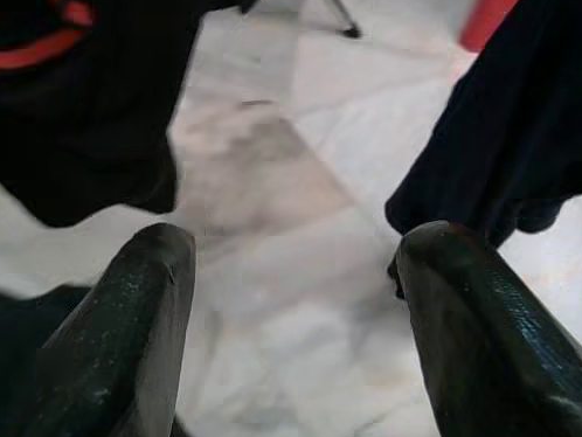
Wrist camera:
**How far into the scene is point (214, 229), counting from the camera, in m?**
About 0.847 metres

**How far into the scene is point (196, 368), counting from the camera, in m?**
About 0.738 metres

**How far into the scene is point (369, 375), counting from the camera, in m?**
About 0.728 metres

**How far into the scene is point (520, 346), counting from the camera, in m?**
About 0.062 metres

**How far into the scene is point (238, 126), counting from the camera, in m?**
About 0.942 metres

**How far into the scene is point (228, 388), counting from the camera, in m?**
About 0.722 metres

